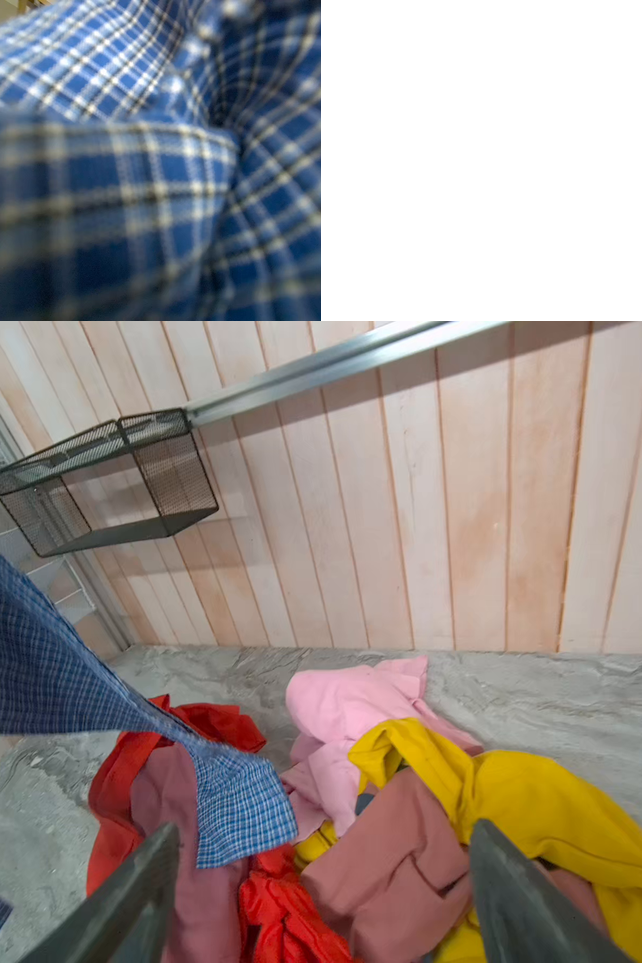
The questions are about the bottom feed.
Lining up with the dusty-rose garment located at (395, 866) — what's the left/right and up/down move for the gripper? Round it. Move 2in to the right and 7in down.
